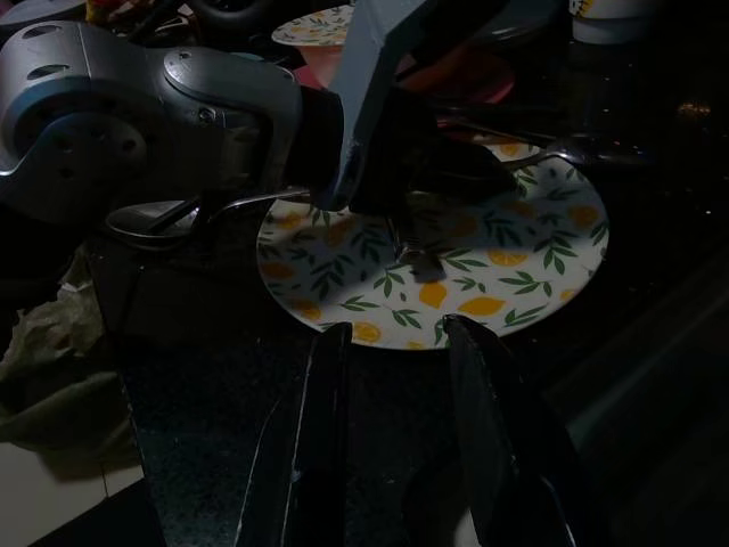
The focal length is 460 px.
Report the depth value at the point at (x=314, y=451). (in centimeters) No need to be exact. about 7 centimeters
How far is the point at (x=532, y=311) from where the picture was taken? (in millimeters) about 212 millimeters
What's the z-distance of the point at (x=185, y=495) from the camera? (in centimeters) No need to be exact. about 17 centimeters
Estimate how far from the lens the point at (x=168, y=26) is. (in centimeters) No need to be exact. about 57 centimeters
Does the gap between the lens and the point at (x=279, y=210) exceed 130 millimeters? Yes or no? yes
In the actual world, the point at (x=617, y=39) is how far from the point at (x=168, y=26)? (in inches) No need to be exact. about 20 inches
